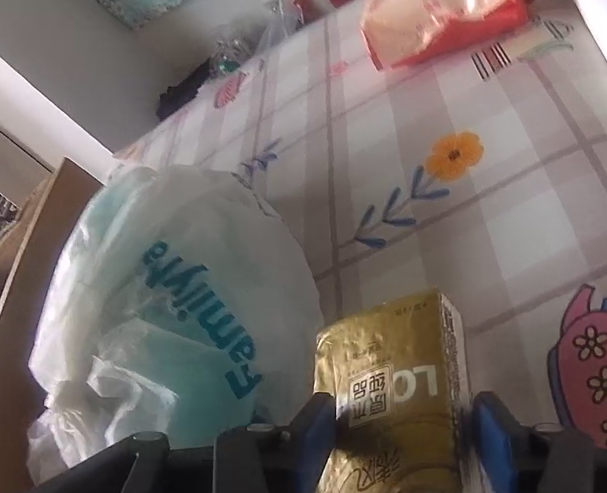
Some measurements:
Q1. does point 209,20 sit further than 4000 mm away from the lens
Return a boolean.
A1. False

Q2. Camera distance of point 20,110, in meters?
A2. I'd estimate 1.550 m.

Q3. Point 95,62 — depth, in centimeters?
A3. Roughly 172.8 cm.

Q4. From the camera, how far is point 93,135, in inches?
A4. 64.9 in or so.

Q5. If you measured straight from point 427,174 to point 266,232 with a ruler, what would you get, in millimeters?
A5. 99 mm

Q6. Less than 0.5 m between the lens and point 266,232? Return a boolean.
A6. True

